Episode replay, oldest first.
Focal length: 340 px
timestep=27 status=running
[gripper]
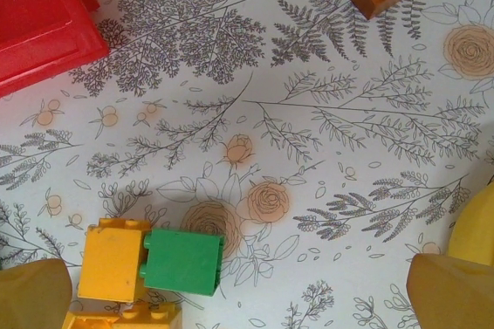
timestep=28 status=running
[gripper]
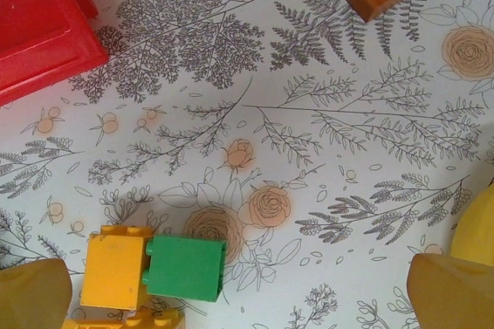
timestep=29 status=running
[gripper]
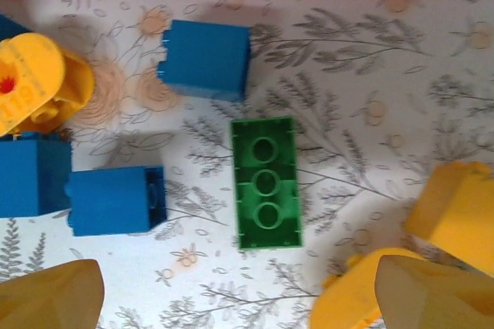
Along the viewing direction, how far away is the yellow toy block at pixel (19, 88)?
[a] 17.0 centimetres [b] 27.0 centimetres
a
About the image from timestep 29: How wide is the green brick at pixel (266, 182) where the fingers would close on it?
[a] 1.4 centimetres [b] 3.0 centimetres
b
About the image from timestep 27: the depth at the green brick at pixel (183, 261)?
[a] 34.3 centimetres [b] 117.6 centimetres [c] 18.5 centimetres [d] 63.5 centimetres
c
